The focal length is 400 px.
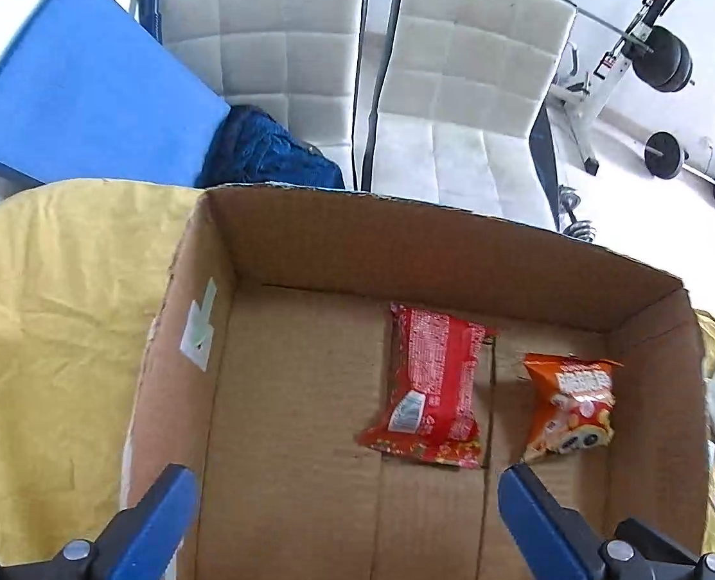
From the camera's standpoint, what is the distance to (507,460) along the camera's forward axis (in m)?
0.24

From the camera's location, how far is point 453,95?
0.81 m

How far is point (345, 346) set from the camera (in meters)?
0.26

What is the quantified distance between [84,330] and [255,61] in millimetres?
585

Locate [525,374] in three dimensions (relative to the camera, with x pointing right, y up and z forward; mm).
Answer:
(125, -59, 269)

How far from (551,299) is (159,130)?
1.807 feet

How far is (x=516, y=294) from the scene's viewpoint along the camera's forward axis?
0.841 ft

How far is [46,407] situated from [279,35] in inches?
25.70

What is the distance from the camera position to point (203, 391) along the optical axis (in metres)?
0.22

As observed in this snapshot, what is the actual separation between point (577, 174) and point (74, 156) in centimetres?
176.9

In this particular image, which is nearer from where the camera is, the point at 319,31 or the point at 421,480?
the point at 421,480

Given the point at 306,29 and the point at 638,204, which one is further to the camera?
the point at 638,204

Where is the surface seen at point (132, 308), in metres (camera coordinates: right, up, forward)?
(-0.169, -0.008, 0.262)

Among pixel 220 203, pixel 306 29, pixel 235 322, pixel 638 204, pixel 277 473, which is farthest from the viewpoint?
pixel 638 204

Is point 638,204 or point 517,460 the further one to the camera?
point 638,204

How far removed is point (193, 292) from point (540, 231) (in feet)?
0.61

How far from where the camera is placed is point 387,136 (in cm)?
81.4

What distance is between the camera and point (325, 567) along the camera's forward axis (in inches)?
7.86

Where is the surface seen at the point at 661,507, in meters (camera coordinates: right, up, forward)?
(0.213, -0.137, 0.178)

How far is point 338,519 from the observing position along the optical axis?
216mm

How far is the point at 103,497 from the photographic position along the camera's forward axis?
20.0 cm

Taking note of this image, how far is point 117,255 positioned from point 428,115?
2.560ft

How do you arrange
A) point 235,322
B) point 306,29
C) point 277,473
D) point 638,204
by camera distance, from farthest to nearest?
point 638,204 > point 306,29 > point 235,322 > point 277,473
